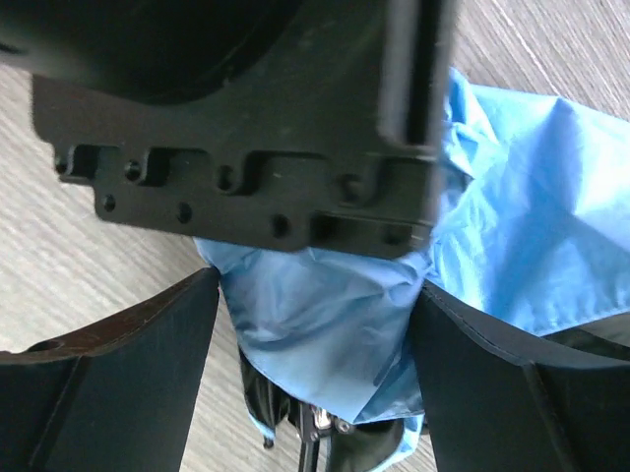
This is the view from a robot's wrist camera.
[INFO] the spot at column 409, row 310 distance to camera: 12 cm
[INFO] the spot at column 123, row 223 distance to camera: 8 cm
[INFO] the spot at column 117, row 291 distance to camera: 16 cm
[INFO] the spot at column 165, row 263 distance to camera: 16 cm
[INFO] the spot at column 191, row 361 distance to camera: 12 cm
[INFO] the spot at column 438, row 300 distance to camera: 11 cm
